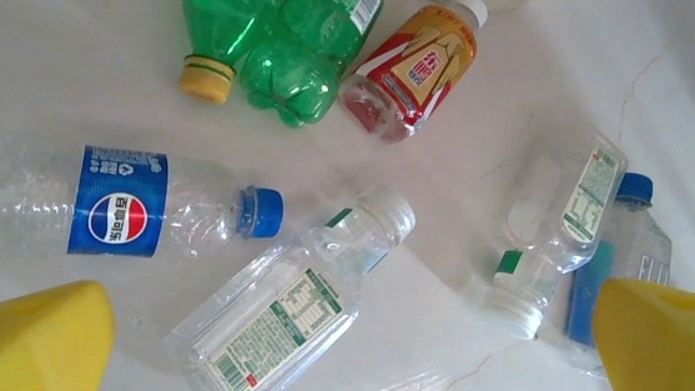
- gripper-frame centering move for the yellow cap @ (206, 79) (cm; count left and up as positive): +8.4, -3.0
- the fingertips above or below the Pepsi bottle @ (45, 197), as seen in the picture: below
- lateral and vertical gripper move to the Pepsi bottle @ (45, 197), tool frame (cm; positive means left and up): +14.2, -5.8
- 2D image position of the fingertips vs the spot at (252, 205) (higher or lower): lower
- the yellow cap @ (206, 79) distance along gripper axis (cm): 20.3
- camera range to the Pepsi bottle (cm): 22.8
